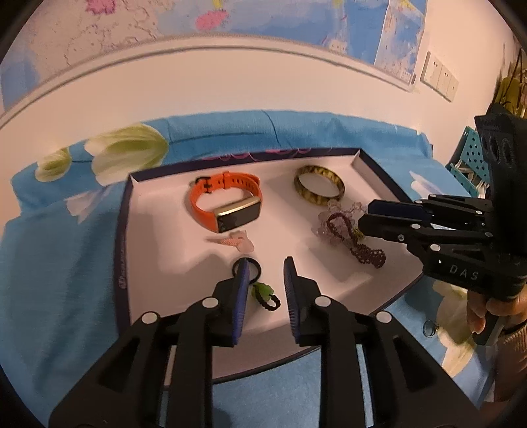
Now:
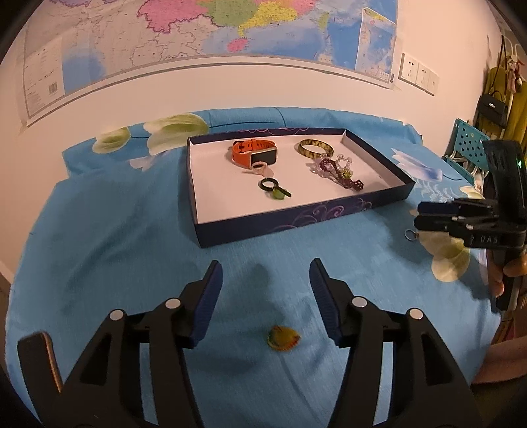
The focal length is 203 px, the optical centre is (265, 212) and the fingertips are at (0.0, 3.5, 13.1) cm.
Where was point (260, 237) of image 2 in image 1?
[233, 383]
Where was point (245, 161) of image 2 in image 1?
[209, 225]
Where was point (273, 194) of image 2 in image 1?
[255, 291]
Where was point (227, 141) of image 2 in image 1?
[187, 175]
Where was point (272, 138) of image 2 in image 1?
[255, 168]
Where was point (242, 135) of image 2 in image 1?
[210, 164]
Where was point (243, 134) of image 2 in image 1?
[212, 162]
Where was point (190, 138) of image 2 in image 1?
[132, 173]
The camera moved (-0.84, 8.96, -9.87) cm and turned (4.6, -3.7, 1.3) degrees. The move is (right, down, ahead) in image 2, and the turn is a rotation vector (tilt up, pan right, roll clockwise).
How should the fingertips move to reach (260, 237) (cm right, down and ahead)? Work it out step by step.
Match in image 1: (233, 383)
Lens distortion: too large to triangulate
Depth by eye ≈ 18.9 cm
Right of the camera = (x - centre x) × depth / focal length = (260 - 265) × 18.9 / 203 = -0.5 cm
Down from the camera = (y - centre y) × depth / focal length = (237 - 212) × 18.9 / 203 = 2.3 cm
From the fingertips = (right, down, depth) - fingertips = (-0.5, 2.3, 18.9) - (0.0, 3.5, 13.1) = (-0.5, -1.2, 5.8) cm
Between the fingers? no
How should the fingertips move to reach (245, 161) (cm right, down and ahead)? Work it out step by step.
Match in image 1: (209, 225)
Lens distortion: small
Corrected for the turn = (209, 225) rotated by (-4.6, 3.7, -1.3) degrees = (223, 242)
Parallax in y = 242 - 161 = 81 px
Pixels from centre = 242 - 212 = 30 px
Depth = (focal length × move down - pixels from centre × move ahead) / parallax = (203 × 8.96 - 30 × (-9.87)) / 81 = (1818.88 - (-296.1)) / 81 = 2114.98 / 81 = 26.1 cm
Right of the camera = (x - centre x) × depth / focal length = (245 - 265) × 26.1 / 203 = -2.6 cm
Down from the camera = (y - centre y) × depth / focal length = (161 - 212) × 26.1 / 203 = -6.6 cm
From the fingertips = (right, down, depth) - fingertips = (-2.6, -6.6, 26.1) - (0.0, 3.5, 13.1) = (-2.6, -10.1, 13.0) cm
Between the fingers? no
